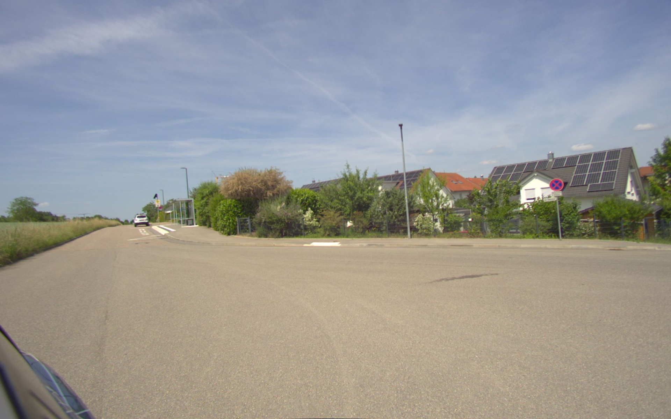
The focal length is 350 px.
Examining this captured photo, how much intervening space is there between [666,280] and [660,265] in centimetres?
314

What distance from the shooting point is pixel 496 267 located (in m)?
9.74

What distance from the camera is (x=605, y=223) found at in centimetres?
1770

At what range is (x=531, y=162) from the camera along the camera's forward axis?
122ft

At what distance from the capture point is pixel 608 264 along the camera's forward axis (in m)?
10.2

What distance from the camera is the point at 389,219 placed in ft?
64.6

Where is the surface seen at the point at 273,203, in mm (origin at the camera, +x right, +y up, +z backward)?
(-3591, 297, -22046)

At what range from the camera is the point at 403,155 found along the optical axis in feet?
61.9

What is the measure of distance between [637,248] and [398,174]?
120 feet

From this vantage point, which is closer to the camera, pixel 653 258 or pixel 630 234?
pixel 653 258

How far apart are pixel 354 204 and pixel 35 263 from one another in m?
16.5

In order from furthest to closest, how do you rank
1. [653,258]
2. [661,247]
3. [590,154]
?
[590,154] → [661,247] → [653,258]

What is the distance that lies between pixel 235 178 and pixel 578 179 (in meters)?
29.6

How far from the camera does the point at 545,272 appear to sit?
882 cm

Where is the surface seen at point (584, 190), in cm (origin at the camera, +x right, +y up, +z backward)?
(2190, 151, -3002)

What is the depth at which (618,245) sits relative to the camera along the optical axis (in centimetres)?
1450

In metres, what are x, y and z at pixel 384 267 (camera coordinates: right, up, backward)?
(1.56, -1.65, -10.04)

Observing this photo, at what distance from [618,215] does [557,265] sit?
394 inches

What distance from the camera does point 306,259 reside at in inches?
471

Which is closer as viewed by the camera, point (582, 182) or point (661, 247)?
point (661, 247)

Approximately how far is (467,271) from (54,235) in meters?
22.9

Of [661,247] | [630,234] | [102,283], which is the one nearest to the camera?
[102,283]

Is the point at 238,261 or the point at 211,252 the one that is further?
the point at 211,252
